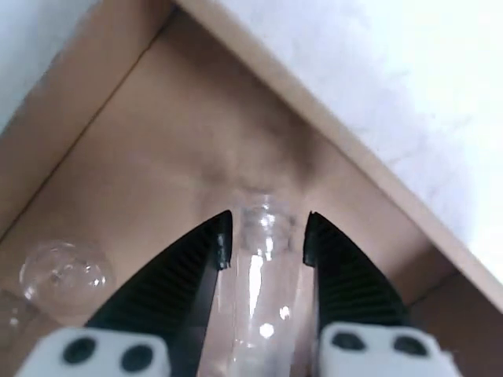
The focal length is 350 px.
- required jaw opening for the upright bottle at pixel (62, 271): 4.2 centimeters
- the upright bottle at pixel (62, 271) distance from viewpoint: 15.6 centimeters
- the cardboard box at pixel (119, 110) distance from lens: 13.5 centimeters
